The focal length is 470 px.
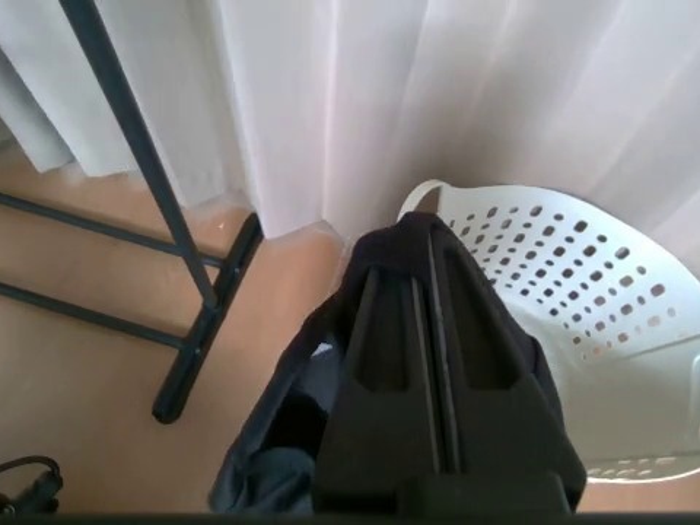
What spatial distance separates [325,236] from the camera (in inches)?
38.68

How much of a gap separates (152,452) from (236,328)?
23.6 cm

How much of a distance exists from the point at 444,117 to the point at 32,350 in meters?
0.77

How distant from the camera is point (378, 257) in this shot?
0.10 metres

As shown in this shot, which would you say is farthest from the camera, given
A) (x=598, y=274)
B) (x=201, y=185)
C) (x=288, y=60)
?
(x=201, y=185)

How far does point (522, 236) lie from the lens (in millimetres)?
749

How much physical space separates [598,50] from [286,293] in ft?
2.12

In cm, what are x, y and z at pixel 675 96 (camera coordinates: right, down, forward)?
(35.4, -18.0, 49.2)

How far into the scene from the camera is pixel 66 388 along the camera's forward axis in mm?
807

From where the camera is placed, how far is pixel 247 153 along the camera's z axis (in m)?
0.73

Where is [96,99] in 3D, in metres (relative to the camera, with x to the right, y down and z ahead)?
(-0.423, -0.273, 0.826)

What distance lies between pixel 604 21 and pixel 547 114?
0.413 feet

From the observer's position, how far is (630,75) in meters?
0.48

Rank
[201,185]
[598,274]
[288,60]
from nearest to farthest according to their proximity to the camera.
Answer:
[288,60], [598,274], [201,185]

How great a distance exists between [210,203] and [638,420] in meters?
0.83

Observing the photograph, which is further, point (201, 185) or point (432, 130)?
point (201, 185)

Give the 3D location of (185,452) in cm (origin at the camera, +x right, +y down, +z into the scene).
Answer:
(-25.8, 30.1, 77.0)

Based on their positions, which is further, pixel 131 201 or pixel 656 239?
pixel 131 201

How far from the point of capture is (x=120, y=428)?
78.2 cm

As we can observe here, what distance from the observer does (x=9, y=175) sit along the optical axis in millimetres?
1001

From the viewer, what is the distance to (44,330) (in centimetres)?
85.3

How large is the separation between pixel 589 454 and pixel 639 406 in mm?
99

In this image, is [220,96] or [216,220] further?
[216,220]
